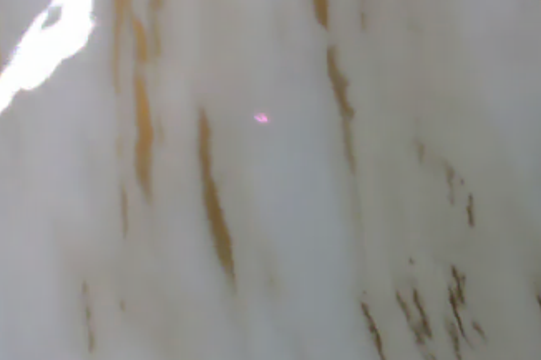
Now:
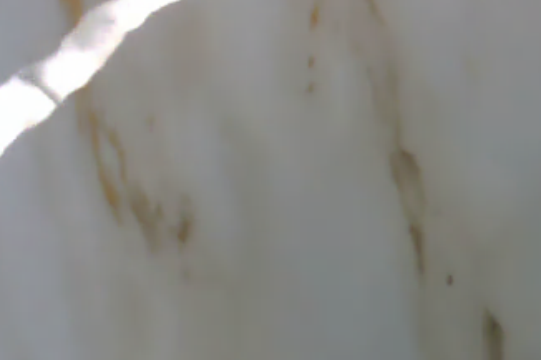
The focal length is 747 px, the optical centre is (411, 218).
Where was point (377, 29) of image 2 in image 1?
out of view
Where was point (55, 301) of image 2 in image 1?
out of view
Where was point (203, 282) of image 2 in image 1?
out of view
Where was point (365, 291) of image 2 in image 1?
out of view
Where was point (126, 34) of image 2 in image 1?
out of view
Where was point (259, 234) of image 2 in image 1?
out of view
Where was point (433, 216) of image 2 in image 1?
out of view
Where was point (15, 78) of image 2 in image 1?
out of view
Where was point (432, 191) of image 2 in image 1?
out of view
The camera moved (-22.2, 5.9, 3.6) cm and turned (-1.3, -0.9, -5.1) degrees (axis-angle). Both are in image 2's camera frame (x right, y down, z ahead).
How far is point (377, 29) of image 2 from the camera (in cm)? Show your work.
In image 1: out of view, so can't triangulate
Estimated depth ≈ 27.7 cm
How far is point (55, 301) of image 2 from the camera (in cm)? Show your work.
In image 1: out of view, so can't triangulate
Estimated depth ≈ 27.7 cm
